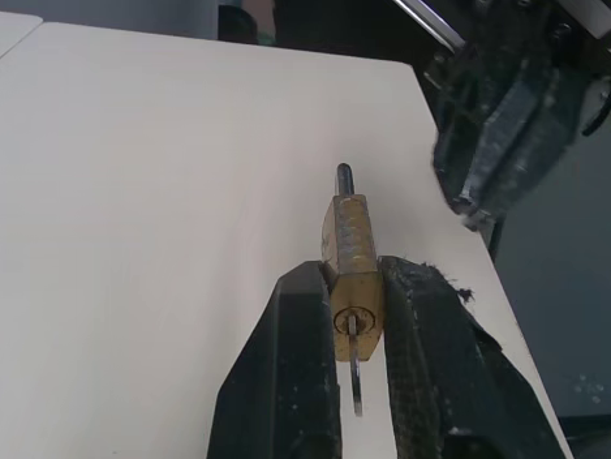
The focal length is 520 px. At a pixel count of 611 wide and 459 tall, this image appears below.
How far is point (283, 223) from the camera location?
310 mm

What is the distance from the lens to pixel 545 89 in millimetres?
128

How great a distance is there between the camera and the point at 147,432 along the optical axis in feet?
0.666

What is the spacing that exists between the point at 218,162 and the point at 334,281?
0.904 feet

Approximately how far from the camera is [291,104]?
0.428 meters

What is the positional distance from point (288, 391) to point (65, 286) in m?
0.221

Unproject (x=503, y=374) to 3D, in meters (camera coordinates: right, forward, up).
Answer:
(0.026, 0.066, -0.019)

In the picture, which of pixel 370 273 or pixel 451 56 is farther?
pixel 451 56

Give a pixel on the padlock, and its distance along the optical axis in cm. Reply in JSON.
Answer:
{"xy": [349, 257], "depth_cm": 9.1}

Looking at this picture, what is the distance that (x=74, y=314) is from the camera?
241 mm

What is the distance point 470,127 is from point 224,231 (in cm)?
20.4

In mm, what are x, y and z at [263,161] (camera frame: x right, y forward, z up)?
(-29, 359, 48)

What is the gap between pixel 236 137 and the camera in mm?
378

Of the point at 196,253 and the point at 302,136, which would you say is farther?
the point at 302,136

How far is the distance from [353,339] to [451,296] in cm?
2.8

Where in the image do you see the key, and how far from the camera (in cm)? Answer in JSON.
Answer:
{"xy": [355, 364], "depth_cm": 10.4}

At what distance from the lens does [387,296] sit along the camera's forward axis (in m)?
0.090

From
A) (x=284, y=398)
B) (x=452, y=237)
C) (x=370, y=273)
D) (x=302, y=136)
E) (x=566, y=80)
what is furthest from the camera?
(x=302, y=136)

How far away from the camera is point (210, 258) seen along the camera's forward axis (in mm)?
281
